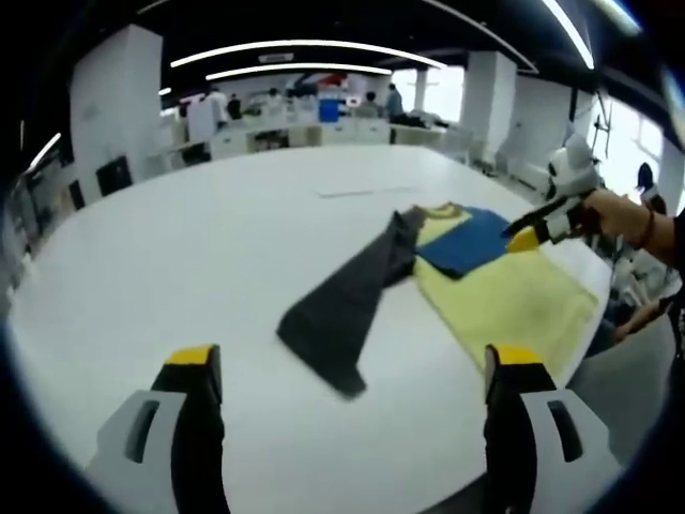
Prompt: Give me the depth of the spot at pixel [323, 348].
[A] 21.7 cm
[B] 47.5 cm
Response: A

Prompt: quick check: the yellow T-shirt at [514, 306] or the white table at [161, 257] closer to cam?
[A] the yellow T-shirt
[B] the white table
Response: A

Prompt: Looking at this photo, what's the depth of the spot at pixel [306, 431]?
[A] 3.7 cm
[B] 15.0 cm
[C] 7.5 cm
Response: B

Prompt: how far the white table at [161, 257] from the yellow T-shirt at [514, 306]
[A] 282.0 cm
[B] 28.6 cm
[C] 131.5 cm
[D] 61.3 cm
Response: D

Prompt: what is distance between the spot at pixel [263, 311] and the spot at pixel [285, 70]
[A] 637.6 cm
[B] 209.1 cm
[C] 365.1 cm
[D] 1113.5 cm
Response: A

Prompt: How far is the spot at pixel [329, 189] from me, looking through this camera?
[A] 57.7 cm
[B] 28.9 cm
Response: A

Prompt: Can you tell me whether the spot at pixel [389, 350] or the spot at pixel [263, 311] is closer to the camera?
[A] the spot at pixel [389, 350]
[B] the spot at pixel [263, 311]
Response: A

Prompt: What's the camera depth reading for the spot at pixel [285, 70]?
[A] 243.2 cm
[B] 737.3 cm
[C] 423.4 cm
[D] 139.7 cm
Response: C

